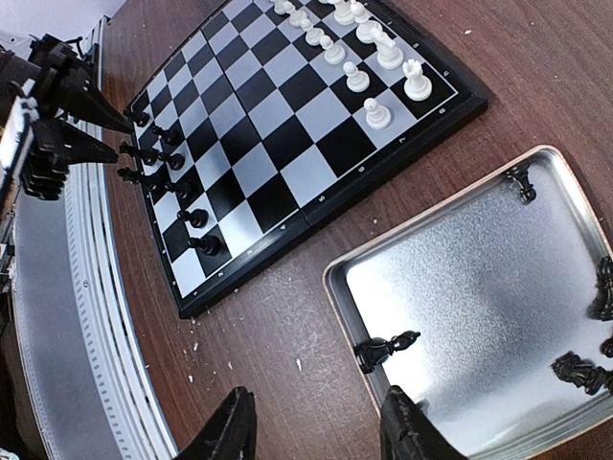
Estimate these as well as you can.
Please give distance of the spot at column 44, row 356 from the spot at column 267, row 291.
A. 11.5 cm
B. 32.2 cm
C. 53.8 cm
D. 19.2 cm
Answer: C. 53.8 cm
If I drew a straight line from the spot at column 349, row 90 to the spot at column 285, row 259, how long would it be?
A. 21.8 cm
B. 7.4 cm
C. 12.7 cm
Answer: C. 12.7 cm
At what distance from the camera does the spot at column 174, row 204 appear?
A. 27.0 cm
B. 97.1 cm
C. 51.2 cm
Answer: A. 27.0 cm
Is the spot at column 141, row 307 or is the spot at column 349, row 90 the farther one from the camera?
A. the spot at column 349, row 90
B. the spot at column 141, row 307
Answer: B. the spot at column 141, row 307
